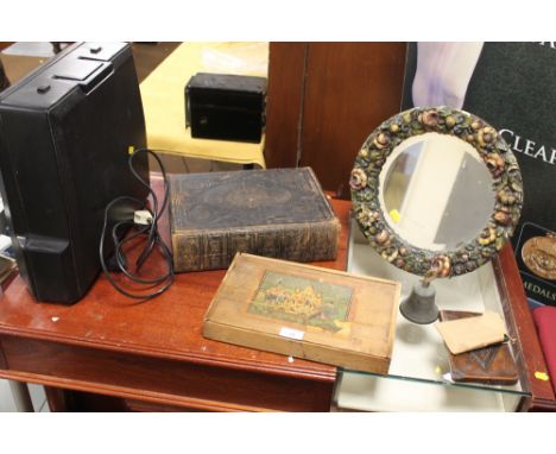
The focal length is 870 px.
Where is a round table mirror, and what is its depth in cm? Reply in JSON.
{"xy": [435, 195], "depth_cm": 163.5}
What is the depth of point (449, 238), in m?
1.561
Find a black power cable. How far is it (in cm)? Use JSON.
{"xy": [139, 231], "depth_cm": 167.6}
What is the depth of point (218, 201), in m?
1.632
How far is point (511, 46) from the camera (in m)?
1.689
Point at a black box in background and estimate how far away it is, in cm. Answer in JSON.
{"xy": [226, 107], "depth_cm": 208.8}
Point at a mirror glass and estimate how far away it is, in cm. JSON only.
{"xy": [436, 191], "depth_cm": 163.8}
